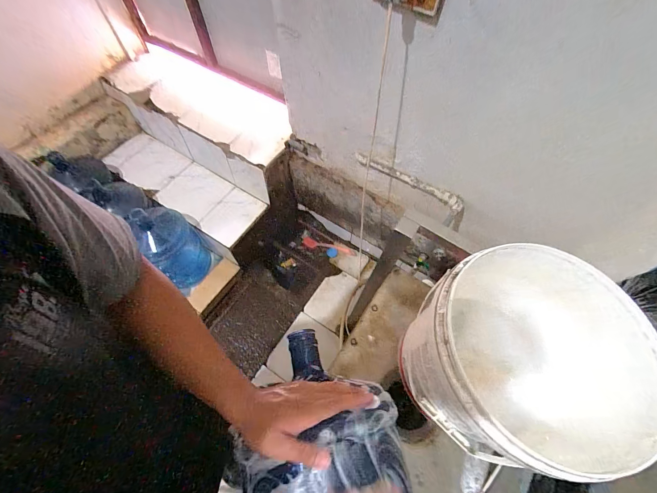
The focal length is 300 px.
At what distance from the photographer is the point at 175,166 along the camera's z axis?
148.2cm

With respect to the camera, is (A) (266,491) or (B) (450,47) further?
(B) (450,47)

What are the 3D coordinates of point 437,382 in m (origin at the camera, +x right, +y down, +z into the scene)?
(0.168, 0.210, 0.457)

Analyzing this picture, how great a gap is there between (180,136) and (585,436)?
63.47 inches

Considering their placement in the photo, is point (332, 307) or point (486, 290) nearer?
point (486, 290)

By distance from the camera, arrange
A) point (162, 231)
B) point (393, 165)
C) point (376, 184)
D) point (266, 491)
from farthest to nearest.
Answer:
point (162, 231), point (376, 184), point (393, 165), point (266, 491)

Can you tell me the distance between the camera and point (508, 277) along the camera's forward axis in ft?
1.913

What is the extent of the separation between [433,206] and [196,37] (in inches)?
48.92

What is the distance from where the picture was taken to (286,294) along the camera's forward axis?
1.473 metres

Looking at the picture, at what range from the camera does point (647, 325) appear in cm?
41.1

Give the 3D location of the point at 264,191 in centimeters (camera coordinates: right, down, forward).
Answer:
(-29.4, -25.3, 136.0)

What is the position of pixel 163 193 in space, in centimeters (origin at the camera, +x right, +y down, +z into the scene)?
(-78.6, -25.1, 140.9)

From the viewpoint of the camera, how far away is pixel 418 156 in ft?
3.301

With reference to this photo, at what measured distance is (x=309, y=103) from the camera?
116.2cm

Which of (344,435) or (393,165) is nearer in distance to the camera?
(344,435)

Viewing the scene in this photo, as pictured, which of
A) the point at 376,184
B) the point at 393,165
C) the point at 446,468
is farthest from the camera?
the point at 376,184

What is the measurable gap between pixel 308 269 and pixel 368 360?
40.33 inches

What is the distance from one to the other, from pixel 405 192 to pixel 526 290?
64.0 centimetres

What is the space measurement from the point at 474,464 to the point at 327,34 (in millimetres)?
1170

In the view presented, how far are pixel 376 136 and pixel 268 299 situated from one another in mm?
894

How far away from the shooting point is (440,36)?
74.6 centimetres

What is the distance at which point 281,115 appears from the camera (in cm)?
123.4

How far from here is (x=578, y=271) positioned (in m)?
0.468
